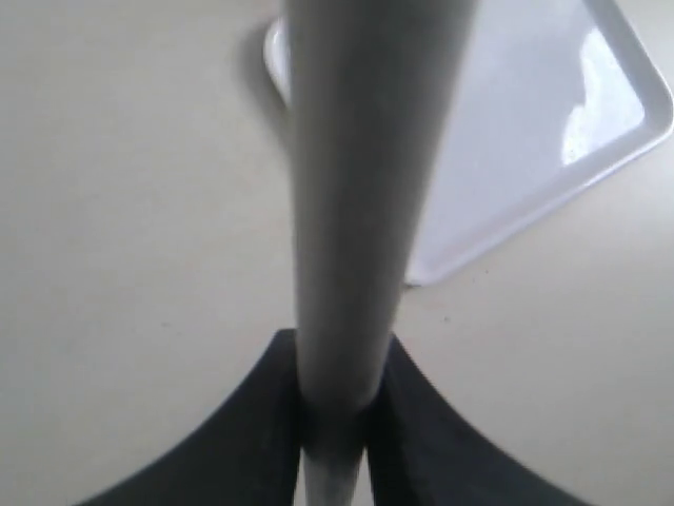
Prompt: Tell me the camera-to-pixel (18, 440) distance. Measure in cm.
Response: 27.0 centimetres.

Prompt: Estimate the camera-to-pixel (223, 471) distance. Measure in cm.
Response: 6.4 centimetres.

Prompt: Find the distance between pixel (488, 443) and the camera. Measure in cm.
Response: 7.5 centimetres.

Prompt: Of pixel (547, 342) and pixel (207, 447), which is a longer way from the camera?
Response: Pixel (547, 342).

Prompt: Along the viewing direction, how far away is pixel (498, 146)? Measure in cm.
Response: 35.6 centimetres.

